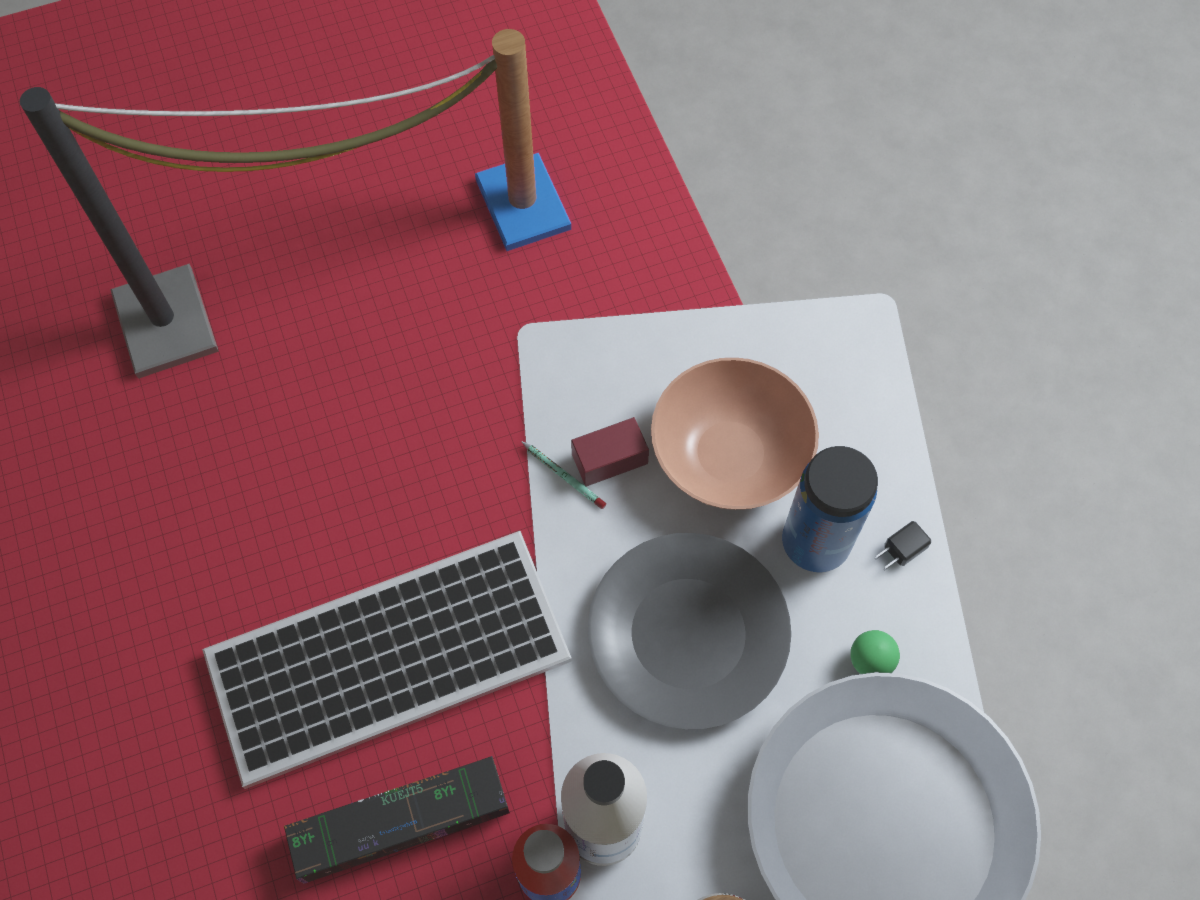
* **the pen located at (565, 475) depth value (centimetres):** 128.9
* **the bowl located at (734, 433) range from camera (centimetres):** 131.0
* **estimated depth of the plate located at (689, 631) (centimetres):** 123.0
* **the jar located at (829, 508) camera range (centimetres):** 112.3
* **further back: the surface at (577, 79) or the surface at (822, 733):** surface at (577, 79)
